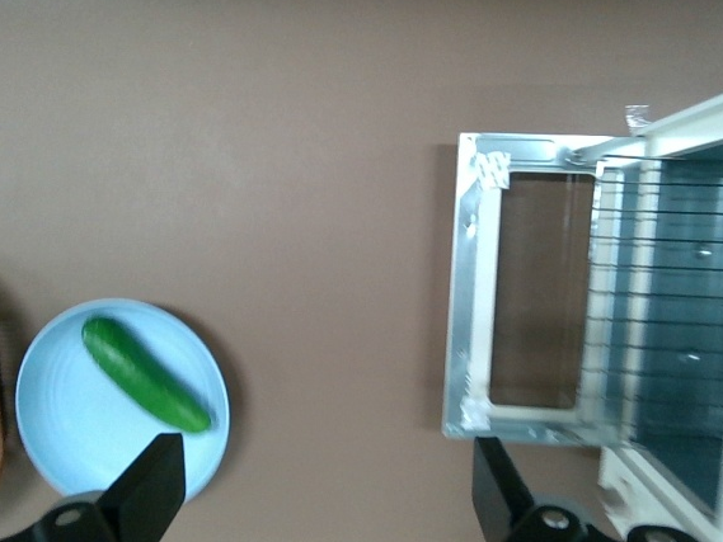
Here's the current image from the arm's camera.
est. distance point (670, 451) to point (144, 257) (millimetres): 535
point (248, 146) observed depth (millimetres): 498
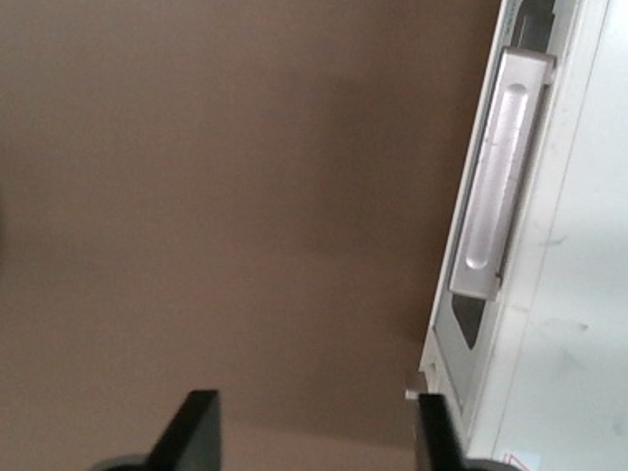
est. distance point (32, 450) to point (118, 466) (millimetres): 548
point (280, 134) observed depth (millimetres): 515
